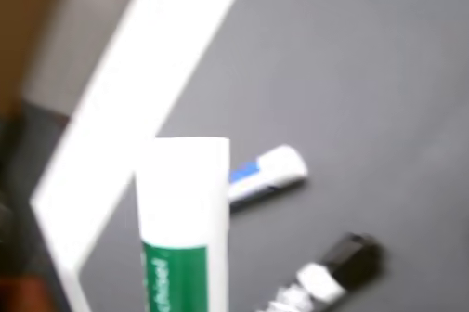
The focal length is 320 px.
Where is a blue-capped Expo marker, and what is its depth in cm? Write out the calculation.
Position in the image: (267, 172)
Opposite edges: (257, 159), (271, 192)
Span in pixels = sqrt((271 - 257)^2 + (192 - 159)^2) = 36 px
Physical span: about 2.1 cm
Depth = focal length * physical span / span in pixels = 320 * 2.1 / 36 = 18.7 cm
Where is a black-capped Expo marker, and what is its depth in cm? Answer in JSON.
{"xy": [320, 287], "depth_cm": 15.0}
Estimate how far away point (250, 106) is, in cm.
19.8
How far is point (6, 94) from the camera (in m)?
0.41
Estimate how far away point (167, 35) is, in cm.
24.7
